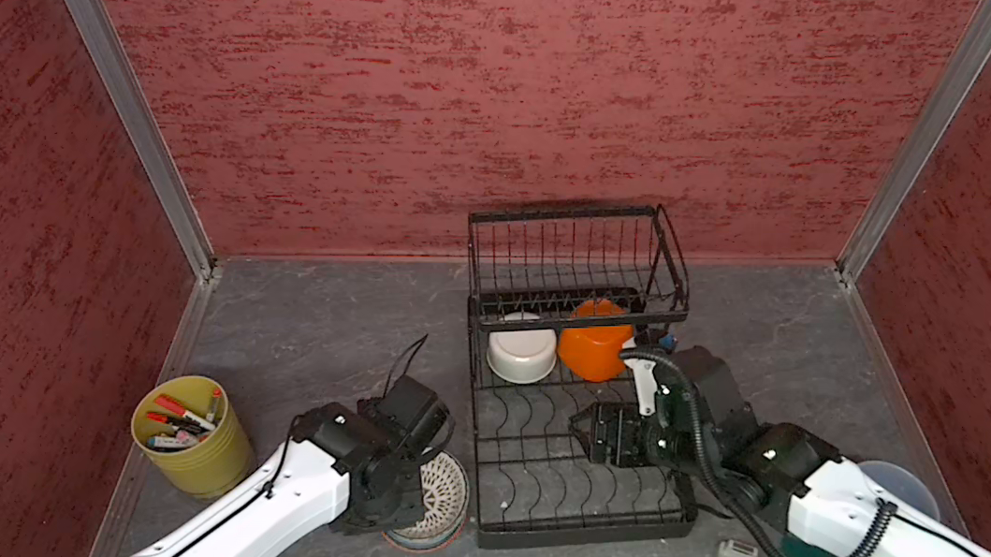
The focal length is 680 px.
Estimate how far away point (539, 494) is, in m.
0.934
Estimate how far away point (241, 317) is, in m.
1.158
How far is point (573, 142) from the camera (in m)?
1.070
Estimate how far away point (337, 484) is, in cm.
53.9
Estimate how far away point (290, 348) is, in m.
1.109
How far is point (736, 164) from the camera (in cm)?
111.0
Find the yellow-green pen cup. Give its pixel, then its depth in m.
(186, 426), 0.904 m
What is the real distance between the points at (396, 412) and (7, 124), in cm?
57.7
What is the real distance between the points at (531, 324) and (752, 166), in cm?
53.7
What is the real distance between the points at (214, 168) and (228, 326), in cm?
26.2
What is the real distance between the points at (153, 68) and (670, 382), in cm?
86.9
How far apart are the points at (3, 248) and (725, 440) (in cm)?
80.5
